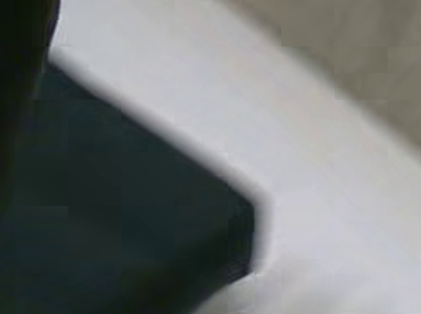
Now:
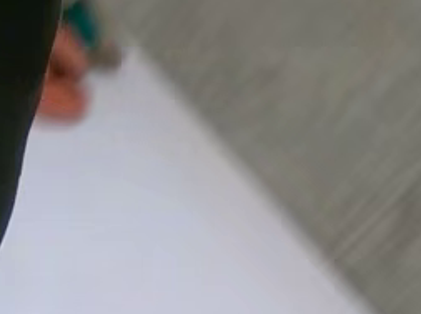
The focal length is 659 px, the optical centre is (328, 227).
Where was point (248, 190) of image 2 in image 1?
[228, 17]
